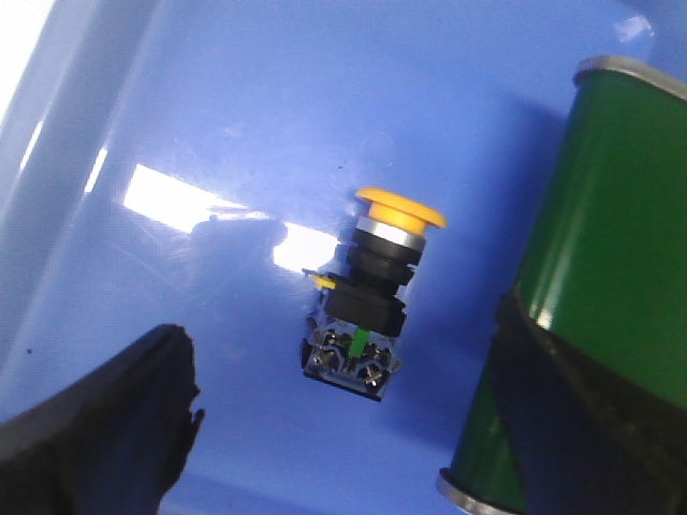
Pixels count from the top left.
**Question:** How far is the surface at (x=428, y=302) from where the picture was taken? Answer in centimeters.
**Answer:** 22.7

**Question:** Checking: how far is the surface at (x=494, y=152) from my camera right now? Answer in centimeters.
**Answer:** 23.1

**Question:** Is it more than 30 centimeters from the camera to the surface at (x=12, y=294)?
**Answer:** no

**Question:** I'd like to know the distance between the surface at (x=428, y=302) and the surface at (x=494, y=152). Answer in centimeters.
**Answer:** 7.1

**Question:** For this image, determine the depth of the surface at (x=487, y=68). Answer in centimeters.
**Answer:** 22.6

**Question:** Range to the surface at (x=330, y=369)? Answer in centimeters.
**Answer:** 19.5

